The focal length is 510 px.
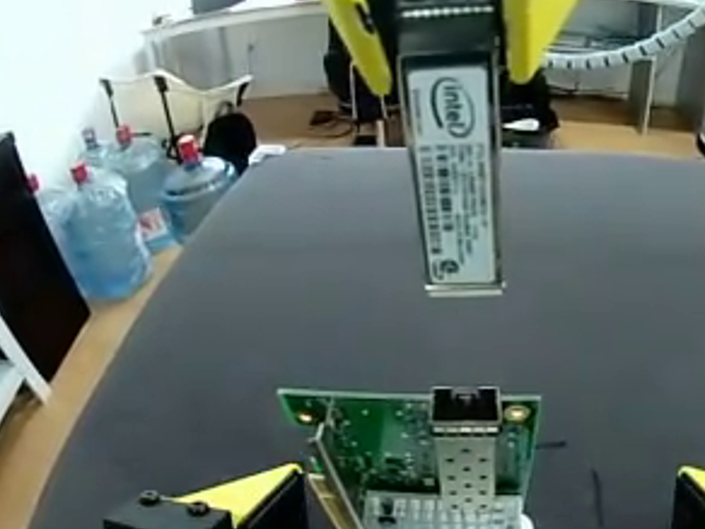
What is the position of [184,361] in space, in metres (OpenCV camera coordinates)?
(-0.127, 0.068, 0.358)

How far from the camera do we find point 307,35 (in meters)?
2.89

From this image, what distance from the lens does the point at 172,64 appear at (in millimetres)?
2735

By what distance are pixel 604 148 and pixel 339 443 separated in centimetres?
242.1

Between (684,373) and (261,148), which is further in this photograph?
(261,148)

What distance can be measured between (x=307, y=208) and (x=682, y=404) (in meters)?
0.37

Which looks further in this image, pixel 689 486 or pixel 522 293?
pixel 522 293

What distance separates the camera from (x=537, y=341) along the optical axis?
1.038 feet

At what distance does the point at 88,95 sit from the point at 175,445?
2.32 meters

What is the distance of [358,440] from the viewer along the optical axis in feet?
0.43

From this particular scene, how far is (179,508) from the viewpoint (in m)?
0.08

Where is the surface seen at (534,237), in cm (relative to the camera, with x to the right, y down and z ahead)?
(15.2, -2.3, 40.6)

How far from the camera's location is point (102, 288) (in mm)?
1702

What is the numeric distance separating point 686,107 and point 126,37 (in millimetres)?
3060

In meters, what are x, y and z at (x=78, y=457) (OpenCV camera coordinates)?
(-0.200, 0.125, 0.299)

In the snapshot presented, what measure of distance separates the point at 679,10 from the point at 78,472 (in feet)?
9.07

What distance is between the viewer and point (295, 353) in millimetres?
346

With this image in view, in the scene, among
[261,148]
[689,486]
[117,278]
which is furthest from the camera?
[117,278]

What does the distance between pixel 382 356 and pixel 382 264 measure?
98mm

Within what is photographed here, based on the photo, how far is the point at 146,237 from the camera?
5.973 feet

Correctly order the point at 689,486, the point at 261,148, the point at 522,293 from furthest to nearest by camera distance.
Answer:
1. the point at 261,148
2. the point at 522,293
3. the point at 689,486

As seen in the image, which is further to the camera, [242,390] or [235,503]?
[242,390]

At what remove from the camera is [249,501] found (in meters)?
0.09
